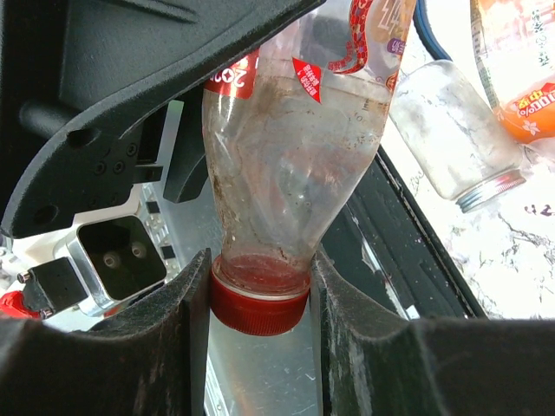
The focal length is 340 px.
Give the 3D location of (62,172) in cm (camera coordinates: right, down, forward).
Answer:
(-6.5, -1.1, 10.0)

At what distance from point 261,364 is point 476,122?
47.9cm

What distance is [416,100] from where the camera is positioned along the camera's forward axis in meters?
0.363

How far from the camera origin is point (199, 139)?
0.524 feet

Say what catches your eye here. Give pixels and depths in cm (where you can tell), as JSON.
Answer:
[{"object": "red cap", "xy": [258, 308], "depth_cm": 11.9}, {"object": "orange-labelled bottle", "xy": [520, 60], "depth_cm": 24.5}, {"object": "clear jar", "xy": [451, 139]}]

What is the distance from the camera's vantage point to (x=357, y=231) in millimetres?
424

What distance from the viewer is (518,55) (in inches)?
9.71

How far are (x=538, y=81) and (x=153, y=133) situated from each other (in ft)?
0.855

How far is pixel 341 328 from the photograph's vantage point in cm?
6.3

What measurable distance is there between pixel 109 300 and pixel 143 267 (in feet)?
0.091

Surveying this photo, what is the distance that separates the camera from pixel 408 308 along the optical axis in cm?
38.6

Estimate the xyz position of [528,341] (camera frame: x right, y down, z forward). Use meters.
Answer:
(0.024, 0.013, 0.032)

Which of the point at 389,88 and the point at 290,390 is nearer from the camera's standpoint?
the point at 389,88

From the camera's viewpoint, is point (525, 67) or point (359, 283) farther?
point (359, 283)

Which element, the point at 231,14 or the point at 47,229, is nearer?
the point at 231,14

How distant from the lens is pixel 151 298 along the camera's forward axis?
91 mm

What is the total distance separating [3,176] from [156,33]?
6.0cm

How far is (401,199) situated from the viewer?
383 mm
